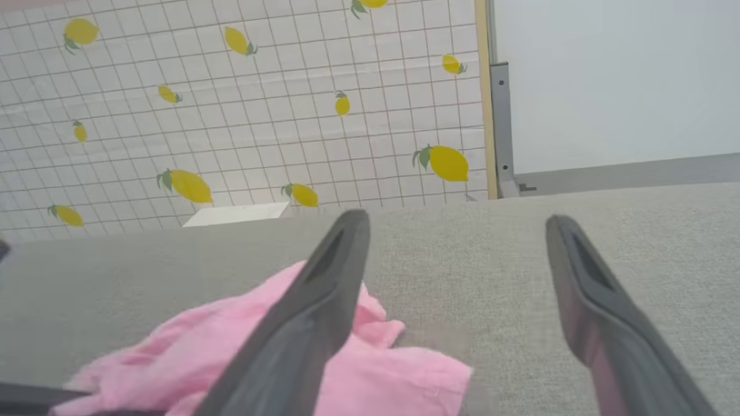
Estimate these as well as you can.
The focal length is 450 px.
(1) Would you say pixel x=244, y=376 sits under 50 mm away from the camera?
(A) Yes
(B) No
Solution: (B) No
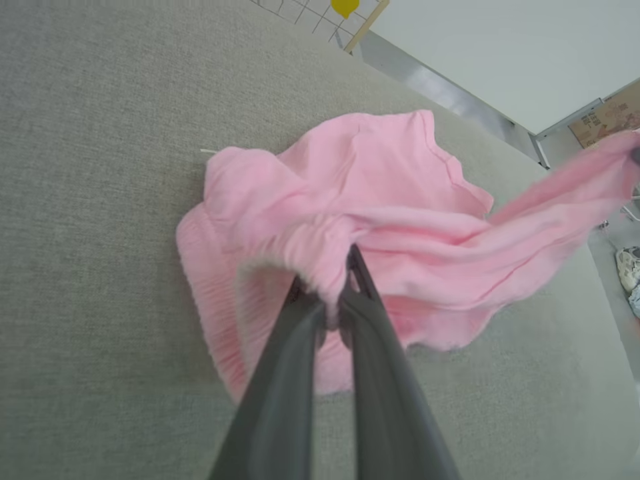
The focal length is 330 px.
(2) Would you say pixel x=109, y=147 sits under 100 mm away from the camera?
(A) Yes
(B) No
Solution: (B) No
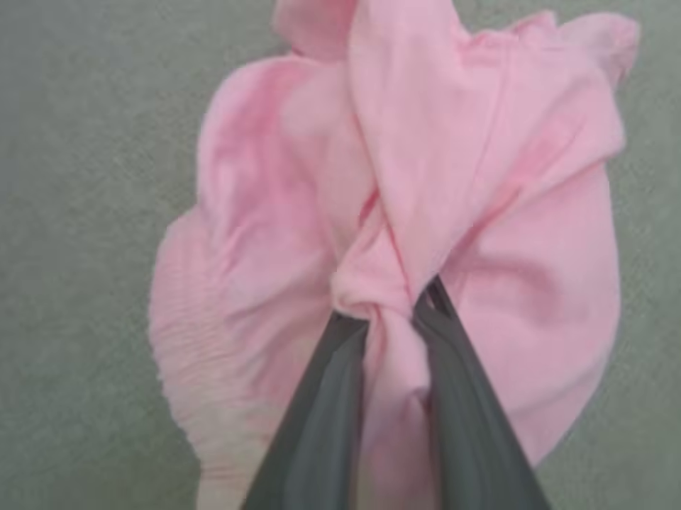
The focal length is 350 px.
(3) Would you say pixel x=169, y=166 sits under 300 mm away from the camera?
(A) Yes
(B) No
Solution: (A) Yes
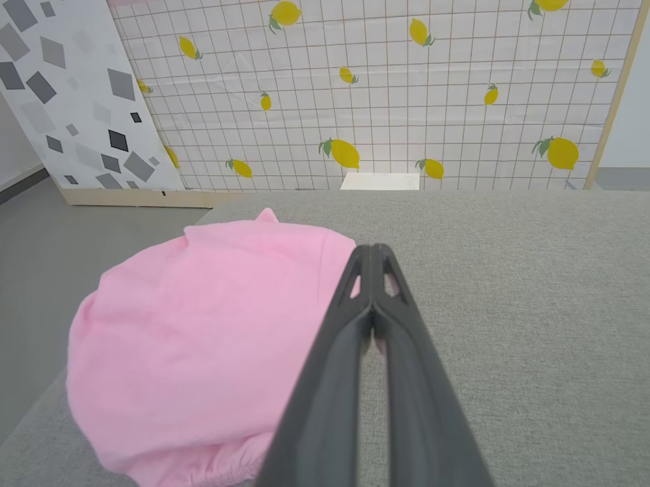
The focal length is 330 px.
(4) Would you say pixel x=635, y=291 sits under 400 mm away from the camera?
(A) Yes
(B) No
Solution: (A) Yes
